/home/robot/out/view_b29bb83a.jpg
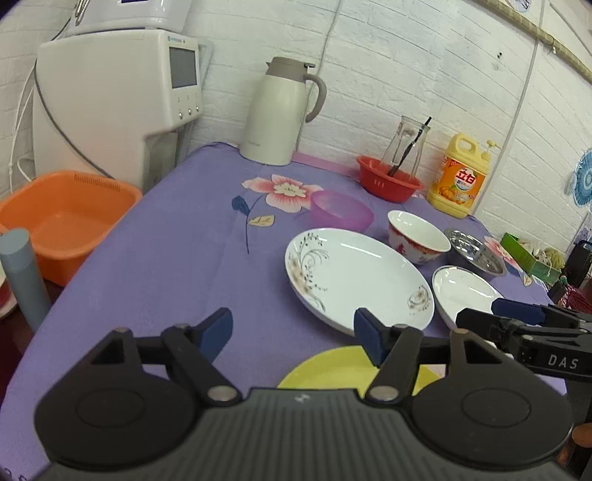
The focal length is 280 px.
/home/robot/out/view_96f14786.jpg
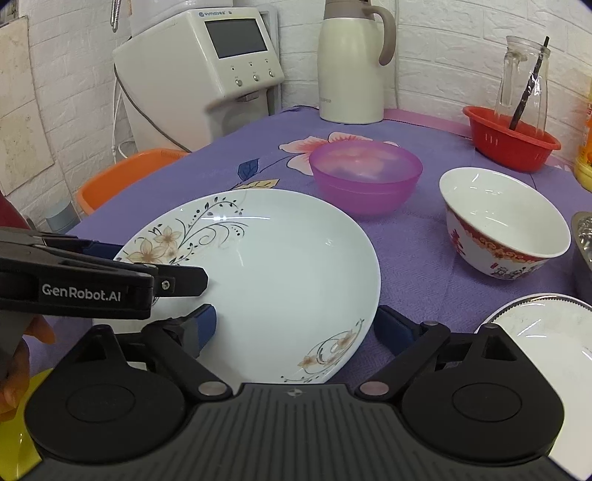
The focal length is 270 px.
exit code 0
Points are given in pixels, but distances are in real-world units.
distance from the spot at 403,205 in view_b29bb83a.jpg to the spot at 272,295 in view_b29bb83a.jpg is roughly twenty inches
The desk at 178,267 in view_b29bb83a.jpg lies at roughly ten inches from the camera.
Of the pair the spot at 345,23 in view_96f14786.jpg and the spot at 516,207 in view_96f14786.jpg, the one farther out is the spot at 345,23 in view_96f14786.jpg.
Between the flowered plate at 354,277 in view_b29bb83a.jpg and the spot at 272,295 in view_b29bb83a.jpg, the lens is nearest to the spot at 272,295 in view_b29bb83a.jpg.
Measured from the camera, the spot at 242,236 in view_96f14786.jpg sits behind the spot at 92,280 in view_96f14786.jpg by four inches.
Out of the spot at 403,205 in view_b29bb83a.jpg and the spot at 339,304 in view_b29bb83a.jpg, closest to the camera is the spot at 339,304 in view_b29bb83a.jpg.
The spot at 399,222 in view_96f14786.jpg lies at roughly nine inches from the camera.
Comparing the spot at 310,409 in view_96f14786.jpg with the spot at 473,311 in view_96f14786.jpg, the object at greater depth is the spot at 473,311 in view_96f14786.jpg.
